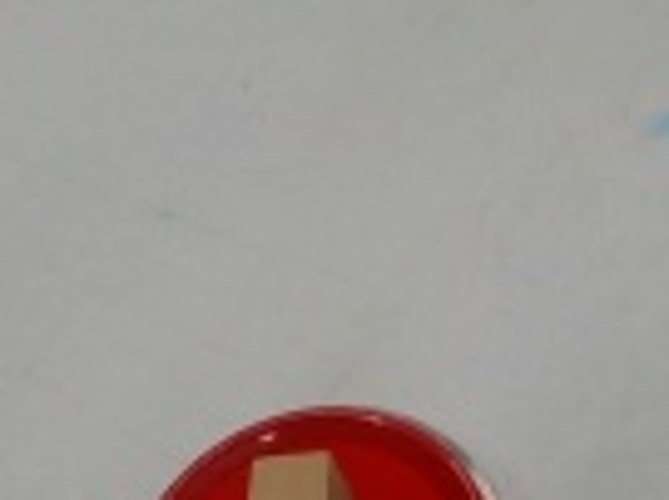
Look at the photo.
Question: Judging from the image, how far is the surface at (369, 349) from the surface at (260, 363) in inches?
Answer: 1.1 inches

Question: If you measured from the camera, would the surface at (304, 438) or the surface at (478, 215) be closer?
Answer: The surface at (304, 438)

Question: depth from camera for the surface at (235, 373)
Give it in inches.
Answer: 10.3 inches

